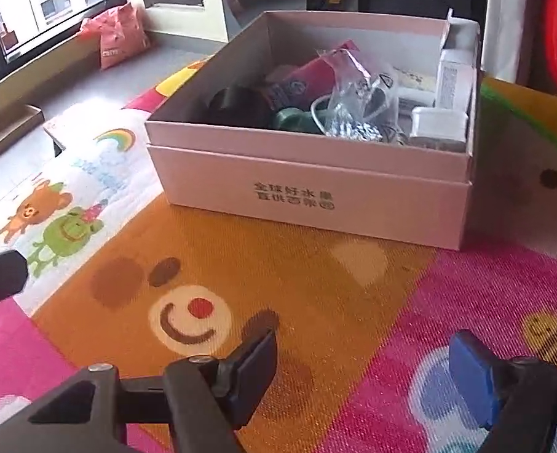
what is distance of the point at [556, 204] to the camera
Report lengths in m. 0.263 metres.
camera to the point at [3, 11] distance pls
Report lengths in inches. 65.9 inches.
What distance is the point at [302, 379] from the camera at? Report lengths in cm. 21.1 centimetres.
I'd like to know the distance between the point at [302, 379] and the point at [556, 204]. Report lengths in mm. 201 millimetres.
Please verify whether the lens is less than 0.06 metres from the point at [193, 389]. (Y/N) N.
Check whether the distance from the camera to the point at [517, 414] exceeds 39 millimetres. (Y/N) Y.
